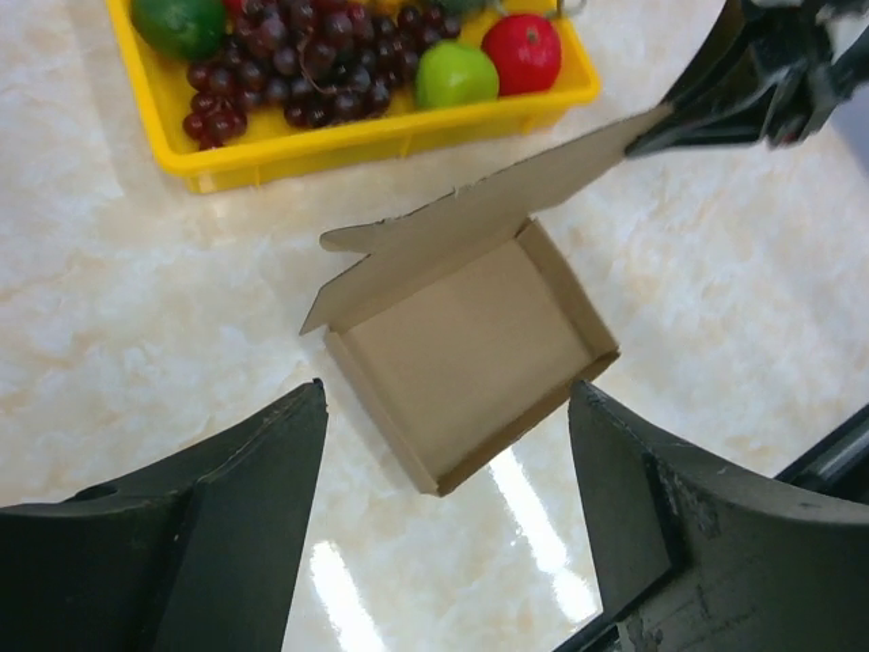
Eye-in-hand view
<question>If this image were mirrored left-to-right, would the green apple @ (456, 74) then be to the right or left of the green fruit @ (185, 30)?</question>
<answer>left</answer>
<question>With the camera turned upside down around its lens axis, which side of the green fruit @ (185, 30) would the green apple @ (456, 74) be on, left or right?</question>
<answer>left</answer>
